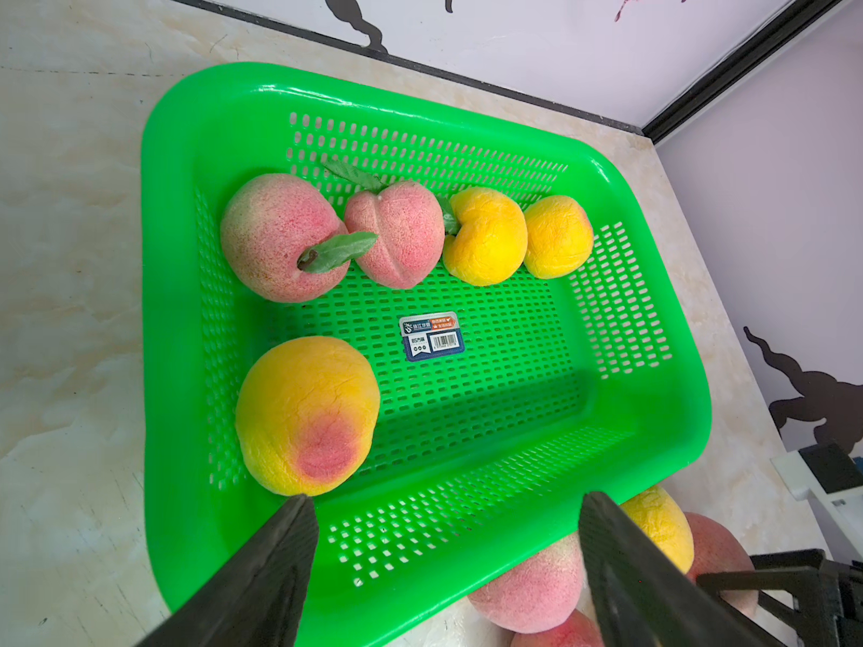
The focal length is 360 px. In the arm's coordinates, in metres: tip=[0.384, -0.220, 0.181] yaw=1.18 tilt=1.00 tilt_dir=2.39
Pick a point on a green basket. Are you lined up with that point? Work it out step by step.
Green basket: at (567, 407)
Going straight down, the gripper lands at: (321, 503)
Gap right in the image ~ 0.218 m
Gap up in the image ~ 0.072 m
Image right, in the arm's axes = (cos(yaw), sin(yaw)) = (cos(1.18), sin(1.18)) = (0.381, 0.925)
Image up, in the arm's axes = (-sin(yaw), cos(yaw)) = (-0.925, 0.381)
Move = gap right * image right + gap up * image up = 0.218 * (0.381, 0.925) + 0.072 * (-0.925, 0.381) = (0.016, 0.229) m
Target = tip + move = (0.384, -0.220) + (0.016, 0.229) = (0.400, 0.009) m
Length of the move = sqrt(0.016**2 + 0.229**2) = 0.230 m
Lined up (within 0.02 m)? 0.230 >= 0.02, so no
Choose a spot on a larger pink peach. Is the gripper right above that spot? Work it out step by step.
Larger pink peach: at (279, 217)
Going straight down, the gripper lands at: (321, 503)
Gap right in the image ~ -0.054 m
Gap up in the image ~ 0.129 m
Image right, in the arm's axes = (cos(yaw), sin(yaw)) = (cos(1.18), sin(1.18)) = (0.381, 0.925)
Image up, in the arm's axes = (-sin(yaw), cos(yaw)) = (-0.925, 0.381)
Move = gap right * image right + gap up * image up = -0.054 * (0.381, 0.925) + 0.129 * (-0.925, 0.381) = (-0.140, -0.001) m
Target = tip + move = (0.384, -0.220) + (-0.140, -0.001) = (0.244, -0.221) m
Length of the move = sqrt((-0.140)**2 + (-0.001)**2) = 0.140 m
Lined up (within 0.02 m)? 0.140 >= 0.02, so no
